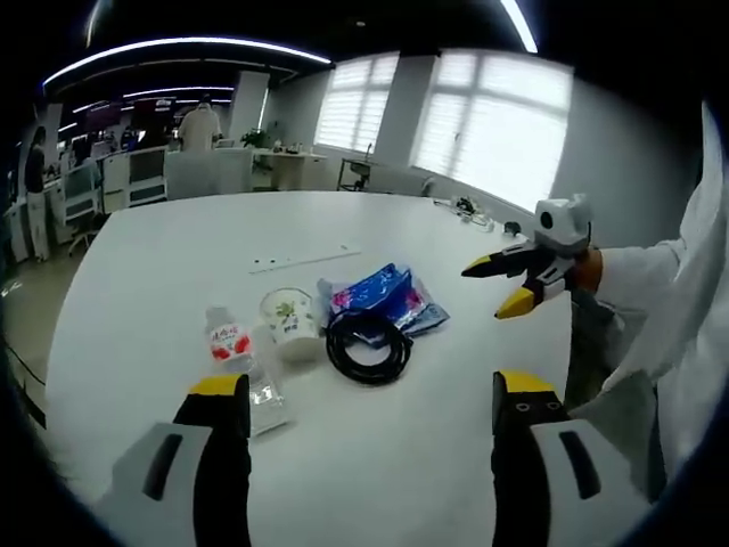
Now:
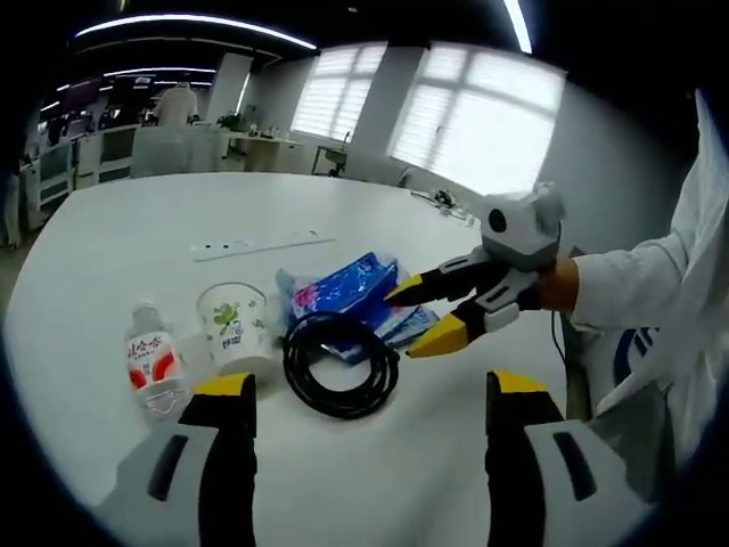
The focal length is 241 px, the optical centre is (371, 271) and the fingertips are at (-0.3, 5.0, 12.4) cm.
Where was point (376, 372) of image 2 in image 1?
[394, 352]
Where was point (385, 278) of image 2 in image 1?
[401, 283]
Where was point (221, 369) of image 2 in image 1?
[282, 348]
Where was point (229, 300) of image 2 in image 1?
[287, 300]
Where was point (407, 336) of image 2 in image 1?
[421, 327]
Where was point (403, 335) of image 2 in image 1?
[418, 326]
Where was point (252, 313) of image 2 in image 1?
[303, 309]
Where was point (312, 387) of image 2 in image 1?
[348, 362]
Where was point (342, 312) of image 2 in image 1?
[369, 309]
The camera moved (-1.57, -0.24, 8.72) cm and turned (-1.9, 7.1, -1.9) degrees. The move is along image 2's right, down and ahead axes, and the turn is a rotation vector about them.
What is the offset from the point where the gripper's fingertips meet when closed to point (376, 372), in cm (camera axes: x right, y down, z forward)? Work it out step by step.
In image 1: (394, 352)
Lens distortion: small
With the camera's turn undone = (394, 352) rotated by (1.9, -7.1, 1.9) degrees = (361, 343)
Parallax in y = 343 − 372 = -29 px
Pixels from centre = 343 − 271 = 72 px
Depth = (focal length × move down − pixels from centre × move ahead) / parallax = (241 × (-0.24) − 72 × 8.72) / (-29) = (-57.84 − 627.84) / (-29) = -685.68 / (-29) = 23.6 cm
Right of the camera ≈ 0.6 cm
Down from the camera ≈ 10.6 cm
Offset = (right, down, depth) − fingertips = (0.6, 10.6, 23.6) − (-0.3, 5.0, 12.4) = (0.9, 5.6, 11.2) cm
If I closed now, would that point be between the fingertips? no
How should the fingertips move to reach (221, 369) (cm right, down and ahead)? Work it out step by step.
In image 1: (282, 348)
Lens distortion: too large to triangulate
Depth ≈ 14.7 cm
Right of the camera ≈ -11.5 cm
Down from the camera ≈ 7.6 cm
Offset = (right, down, depth) − fingertips = (-11.5, 7.6, 14.7) − (-0.3, 5.0, 12.4) = (-11.2, 2.6, 2.3) cm
If I closed now, would that point be between the fingertips? no
